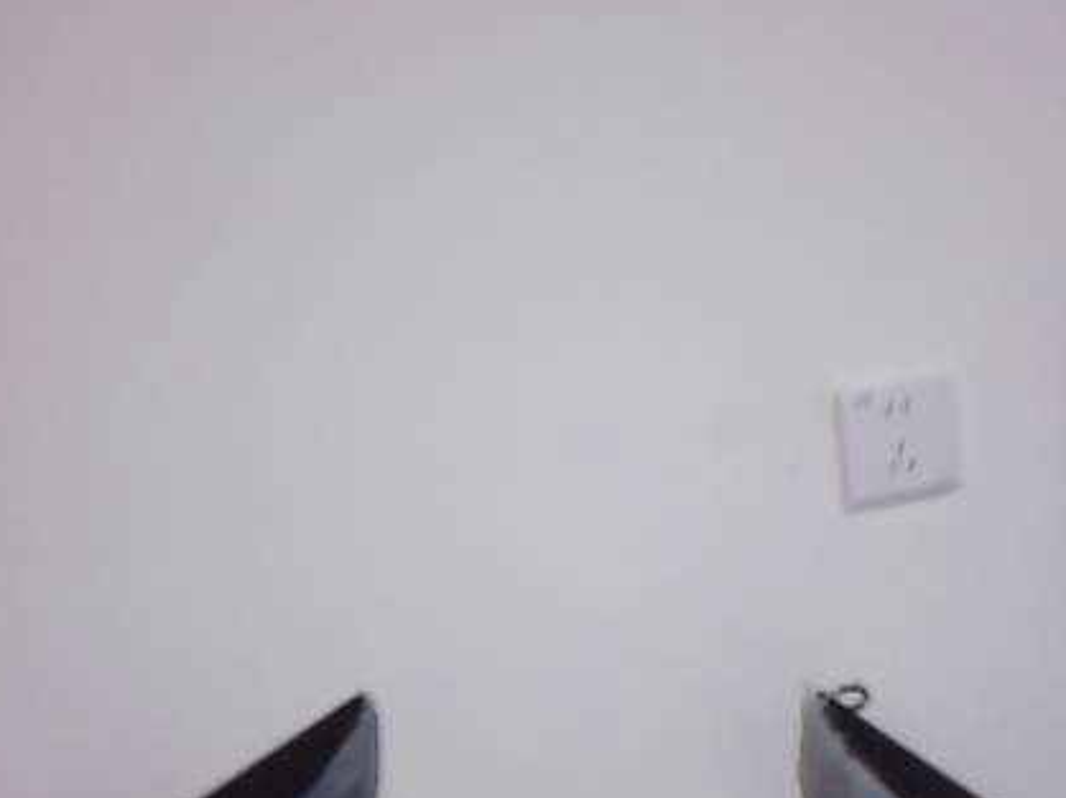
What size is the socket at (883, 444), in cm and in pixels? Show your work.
True span: about 9.4 cm
Opposite edges: (837, 451), (960, 433)
Span in pixels = sqrt((960 - 837)^2 + (451 - 433)^2) = 124 px
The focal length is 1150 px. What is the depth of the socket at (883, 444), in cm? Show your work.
Depth = focal length * true span / span in pixels = 1150 * 9.4 / 124 = 87.2 cm
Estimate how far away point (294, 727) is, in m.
0.827
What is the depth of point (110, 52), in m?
0.750
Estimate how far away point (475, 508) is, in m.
0.814
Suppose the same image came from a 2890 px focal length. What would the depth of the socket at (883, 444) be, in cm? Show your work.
Depth = focal length * true span / span in pixels = 2890 * 9.4 / 124 = 219.1 cm
